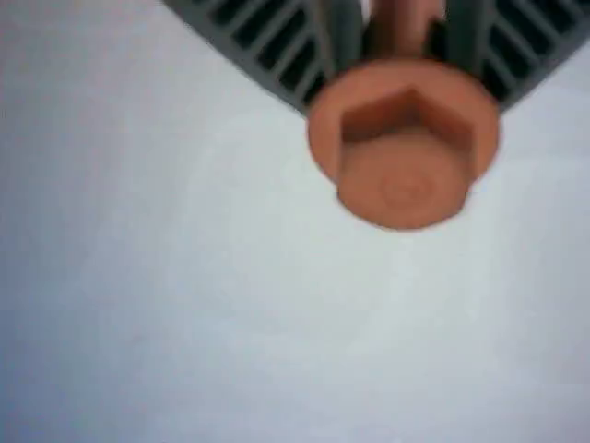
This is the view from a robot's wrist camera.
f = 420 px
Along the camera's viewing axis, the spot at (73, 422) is 262 millimetres out.
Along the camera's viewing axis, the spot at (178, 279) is 227 millimetres out.
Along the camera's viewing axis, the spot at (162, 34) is 182 millimetres out.
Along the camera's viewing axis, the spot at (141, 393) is 254 millimetres out.
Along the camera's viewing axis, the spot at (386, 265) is 223 millimetres out.
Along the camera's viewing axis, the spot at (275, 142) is 200 millimetres out.
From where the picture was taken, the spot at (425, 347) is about 242 millimetres away.
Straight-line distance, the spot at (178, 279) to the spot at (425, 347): 145 millimetres.
